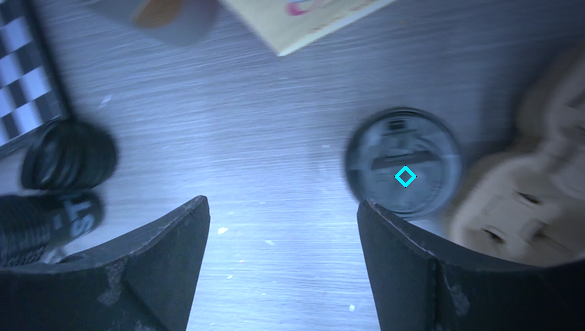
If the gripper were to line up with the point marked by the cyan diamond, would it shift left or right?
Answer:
right
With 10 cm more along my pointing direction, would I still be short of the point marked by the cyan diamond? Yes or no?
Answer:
no
